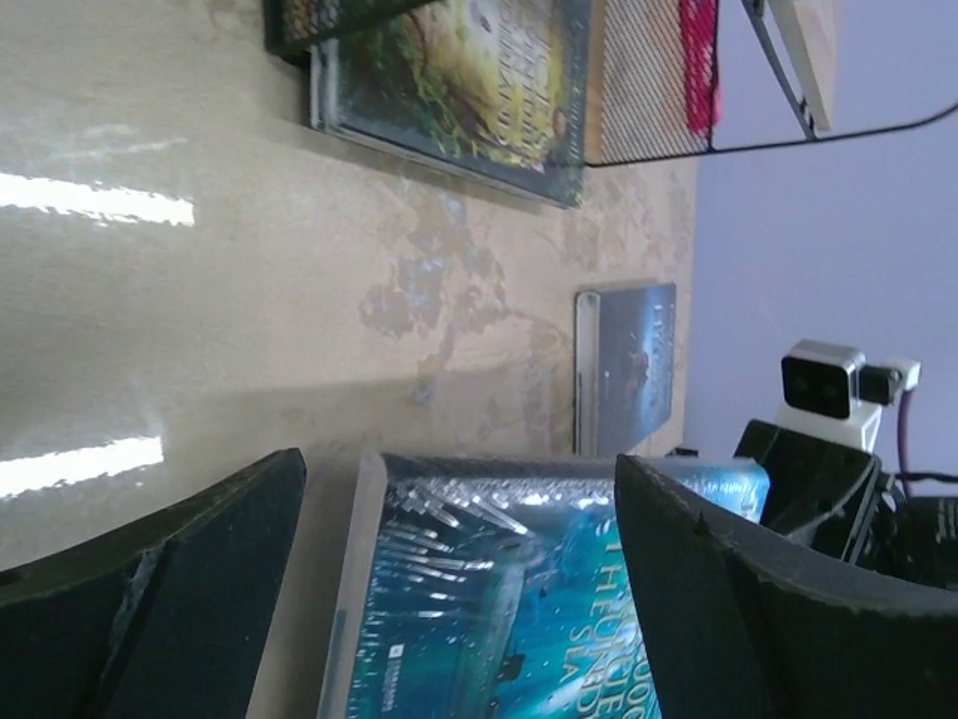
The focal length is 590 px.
quick one: does the dark blue-grey book near (626, 322) have to move left or right to line up with the gripper?
left
The dark blue-grey book near (626, 322) is fixed. To meet it, should the teal book near (487, 605) go farther from the camera or closer to the camera? Reply with one of those two words.
farther
Take the teal book near (487, 605) as the reference point: in the frame, is the dark blue-grey book near (626, 322) up or down from it?
up
